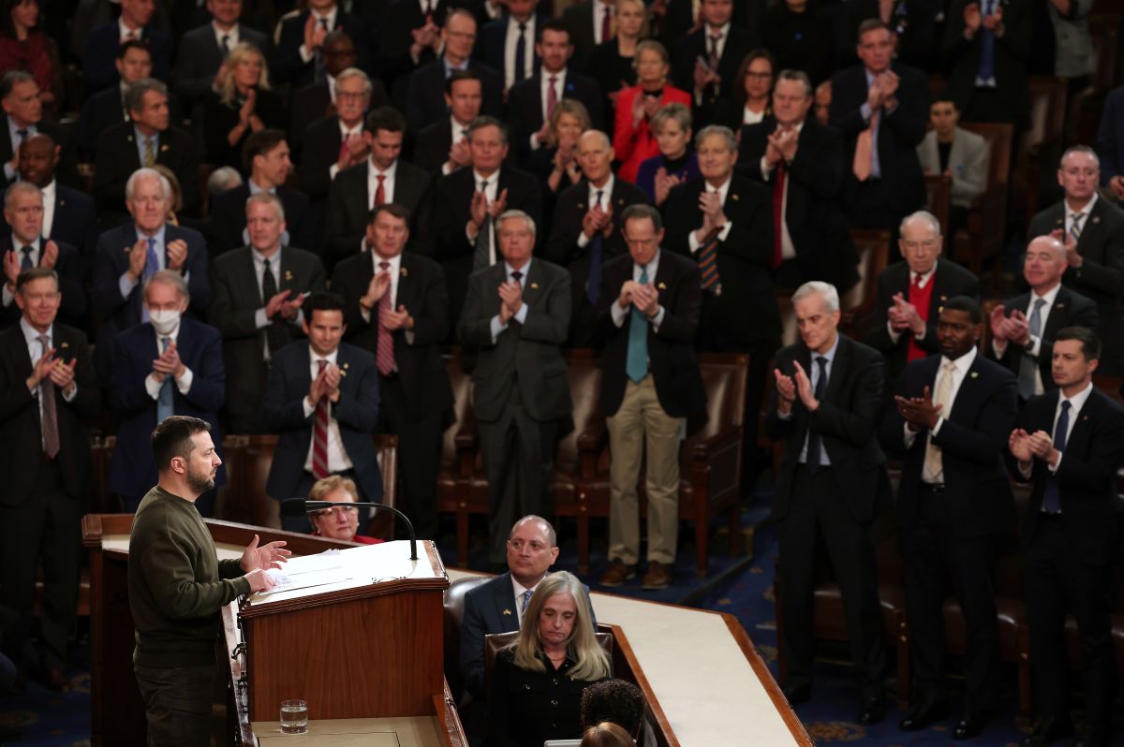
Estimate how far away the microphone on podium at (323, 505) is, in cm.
846.1
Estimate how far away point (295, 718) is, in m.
7.867
